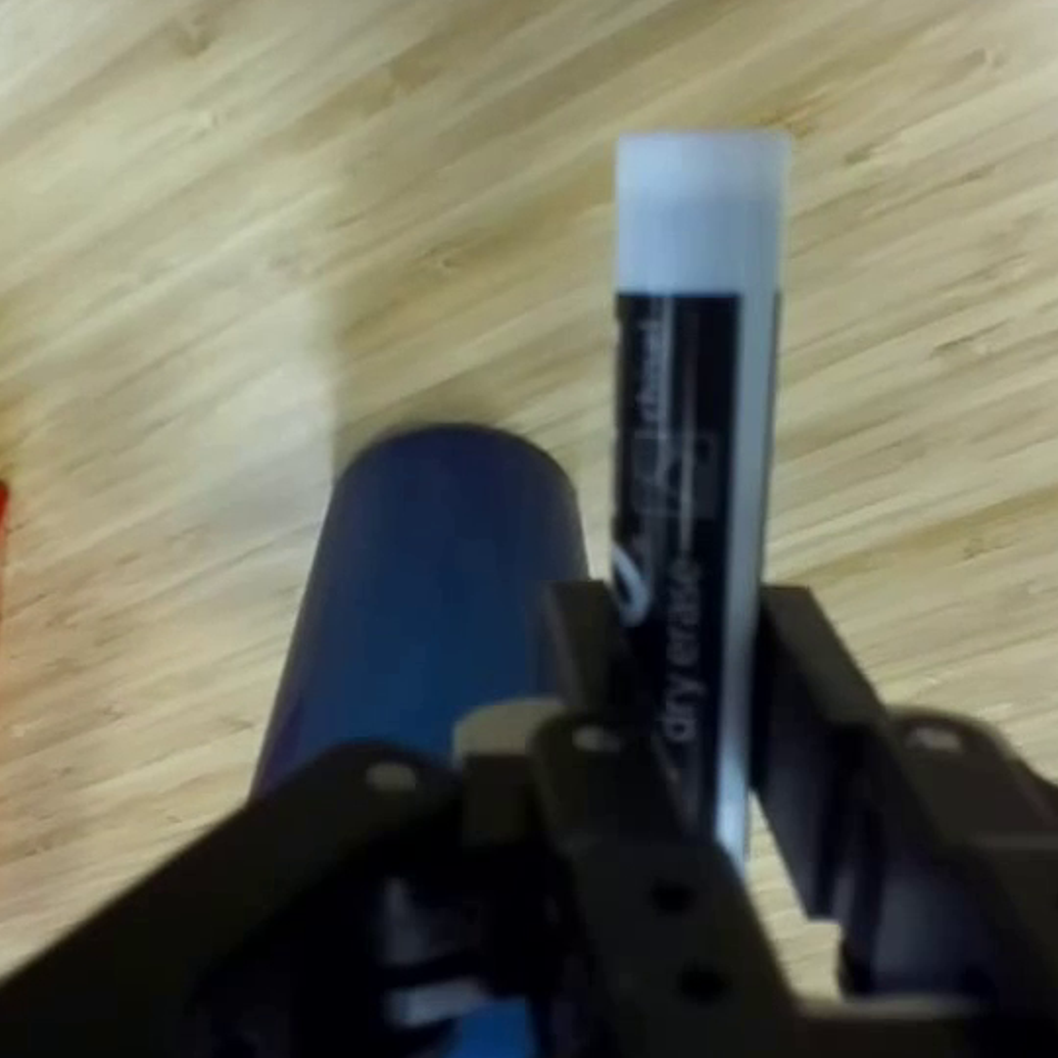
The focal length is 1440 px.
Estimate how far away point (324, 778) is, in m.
0.120
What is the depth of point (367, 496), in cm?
32.7
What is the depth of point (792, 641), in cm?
15.0
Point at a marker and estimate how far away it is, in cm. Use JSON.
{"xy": [696, 181], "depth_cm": 14.2}
